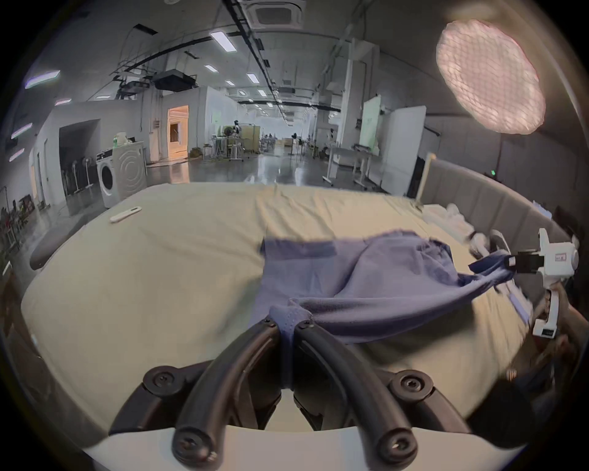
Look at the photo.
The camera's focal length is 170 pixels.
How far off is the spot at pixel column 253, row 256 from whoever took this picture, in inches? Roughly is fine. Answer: approximately 15 in
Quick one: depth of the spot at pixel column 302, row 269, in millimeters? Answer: approximately 338 mm
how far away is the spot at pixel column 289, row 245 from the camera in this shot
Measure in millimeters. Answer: approximately 399 mm
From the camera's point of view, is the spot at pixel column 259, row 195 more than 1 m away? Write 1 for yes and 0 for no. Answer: 0
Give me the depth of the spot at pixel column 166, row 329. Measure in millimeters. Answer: approximately 198 mm
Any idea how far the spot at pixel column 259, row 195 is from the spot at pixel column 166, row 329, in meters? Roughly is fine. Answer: approximately 0.64 m
